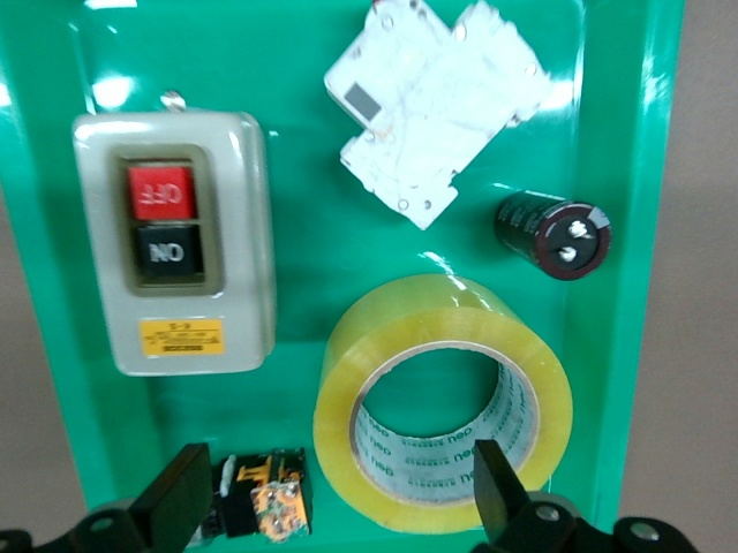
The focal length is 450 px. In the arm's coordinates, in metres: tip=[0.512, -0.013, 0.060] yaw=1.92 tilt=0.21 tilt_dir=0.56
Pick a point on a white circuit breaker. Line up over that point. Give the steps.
White circuit breaker: pixel (432, 98)
Going straight down, the gripper lands at: (345, 415)
Gap right in the picture ≈ 0.037 m
Gap up in the picture ≈ 0.124 m
Picture right, in the arm's axes = (cos(yaw), sin(yaw)) = (cos(1.92), sin(1.92)) = (-0.342, 0.940)
Picture up, in the arm's axes = (-sin(yaw), cos(yaw)) = (-0.940, -0.342)
Move = gap right · picture right + gap up · picture up = 0.037 · (-0.342, 0.940) + 0.124 · (-0.940, -0.342) = (-0.129, -0.008) m
Goal = tip + move = (0.512, -0.013) + (-0.129, -0.008) = (0.383, -0.021) m
Length of the move = √((-0.129)² + (-0.008)²) = 0.129 m
Lined up already (within 0.02 m)? 0.129 ≥ 0.02, so no
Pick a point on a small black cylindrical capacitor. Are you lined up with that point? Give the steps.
Small black cylindrical capacitor: pixel (554, 234)
Going straight down, the gripper lands at: (345, 415)
Gap right in the picture ≈ 0.081 m
Gap up in the picture ≈ 0.075 m
Picture right, in the arm's axes = (cos(yaw), sin(yaw)) = (cos(1.92), sin(1.92)) = (-0.342, 0.940)
Picture up, in the arm's axes = (-sin(yaw), cos(yaw)) = (-0.940, -0.342)
Move = gap right · picture right + gap up · picture up = 0.081 · (-0.342, 0.940) + 0.075 · (-0.940, -0.342) = (-0.098, 0.050) m
Goal = tip + move = (0.512, -0.013) + (-0.098, 0.050) = (0.414, 0.037) m
Length of the move = √((-0.098)² + 0.050²) = 0.110 m
Lined up (within 0.02 m)? 0.110 ≥ 0.02, so no
